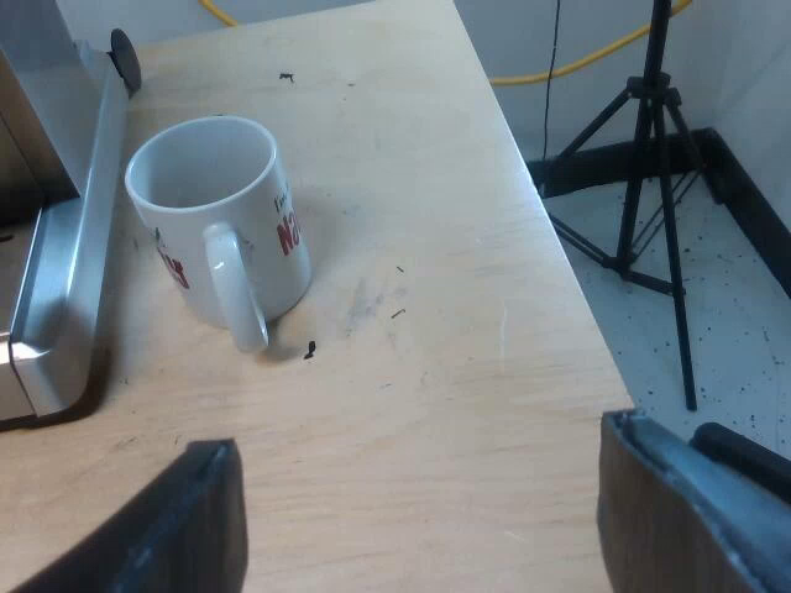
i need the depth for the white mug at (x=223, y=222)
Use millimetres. Approximately 389 mm.
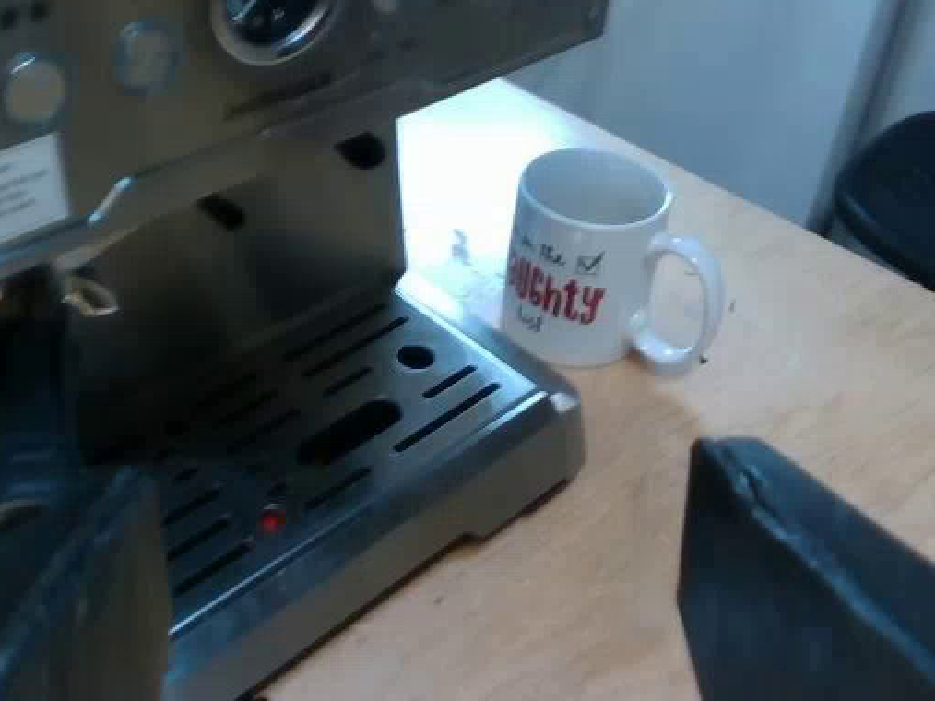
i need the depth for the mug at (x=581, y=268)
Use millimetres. Approximately 567 mm.
